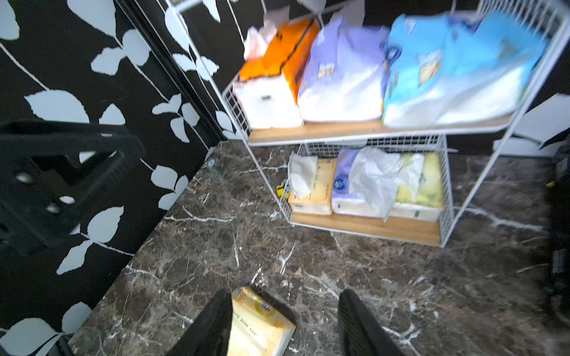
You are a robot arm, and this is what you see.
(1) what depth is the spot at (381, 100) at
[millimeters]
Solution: 207 mm.
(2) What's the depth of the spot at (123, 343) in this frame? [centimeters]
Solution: 45.5 cm.
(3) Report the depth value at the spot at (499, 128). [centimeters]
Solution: 17.8 cm.
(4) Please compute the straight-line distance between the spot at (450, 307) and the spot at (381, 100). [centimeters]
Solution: 31.9 cm.
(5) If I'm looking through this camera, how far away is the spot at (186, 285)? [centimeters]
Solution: 48.7 cm.
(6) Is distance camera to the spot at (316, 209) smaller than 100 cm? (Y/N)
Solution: Y.
